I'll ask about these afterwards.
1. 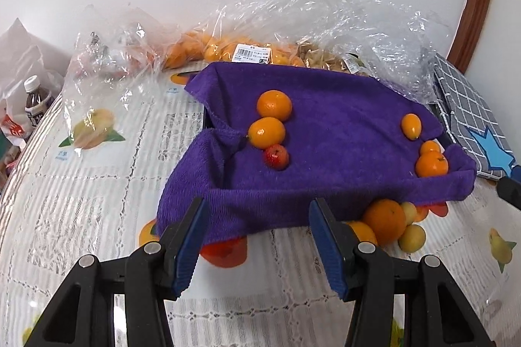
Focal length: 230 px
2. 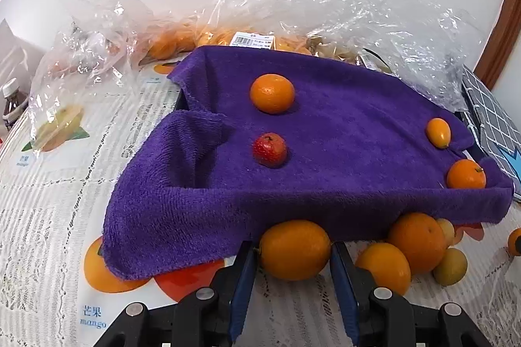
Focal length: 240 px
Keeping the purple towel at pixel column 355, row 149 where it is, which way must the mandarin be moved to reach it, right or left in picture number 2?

left

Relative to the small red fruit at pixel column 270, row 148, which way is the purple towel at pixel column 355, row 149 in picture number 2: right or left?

right

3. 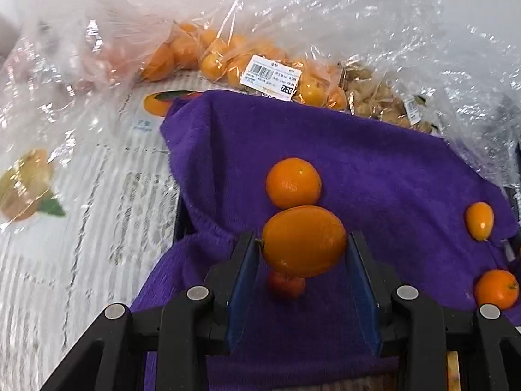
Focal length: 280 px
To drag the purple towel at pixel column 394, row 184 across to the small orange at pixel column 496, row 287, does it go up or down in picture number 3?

down

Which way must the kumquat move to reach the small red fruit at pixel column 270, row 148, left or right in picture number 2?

left

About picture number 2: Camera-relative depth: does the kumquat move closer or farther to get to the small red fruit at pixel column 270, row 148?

closer

